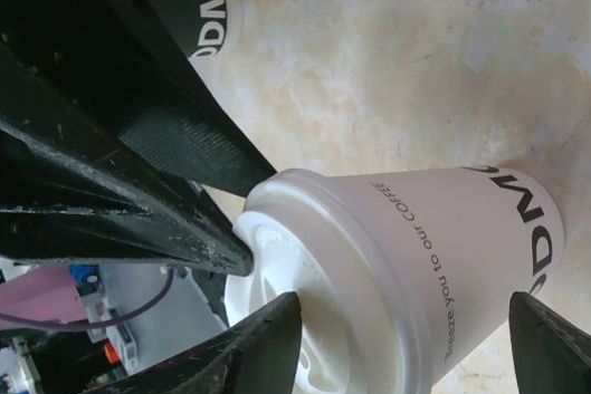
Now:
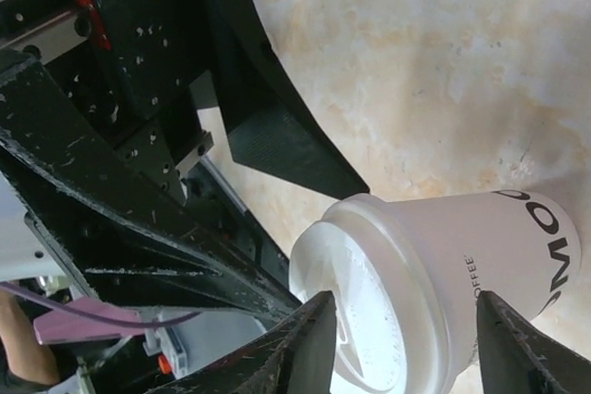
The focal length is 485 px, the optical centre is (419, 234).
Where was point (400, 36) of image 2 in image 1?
out of view
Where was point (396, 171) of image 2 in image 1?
[389, 155]
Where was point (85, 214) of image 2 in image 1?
moved
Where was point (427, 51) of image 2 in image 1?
[437, 5]
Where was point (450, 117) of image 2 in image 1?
[466, 91]
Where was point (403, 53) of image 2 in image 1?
[405, 6]
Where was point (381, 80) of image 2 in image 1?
[373, 41]
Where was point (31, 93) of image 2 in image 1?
out of view
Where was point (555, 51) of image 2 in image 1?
out of view
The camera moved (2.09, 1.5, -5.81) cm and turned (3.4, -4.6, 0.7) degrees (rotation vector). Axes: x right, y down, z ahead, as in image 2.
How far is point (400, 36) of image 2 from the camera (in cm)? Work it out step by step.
Same point in image 1: out of view, so can't triangulate
Depth by eye ≈ 30.4 cm
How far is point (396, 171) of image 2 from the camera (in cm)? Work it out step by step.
Same point in image 1: (389, 155)
Lens distortion: small
Corrected for the turn = (389, 155) rotated by (-3.4, 4.6, -0.7) degrees = (427, 185)
Disparity in x = 427 - 396 = 31 px
Pixels from centre = 427 - 419 = 8 px
Depth = (focal length × move right - pixels from centre × move ahead) / disparity = (485 × 2.09 - 8 × (-5.81)) / 31 = (1013.65 - (-46.48)) / 31 = 1060.13 / 31 = 34.2 cm
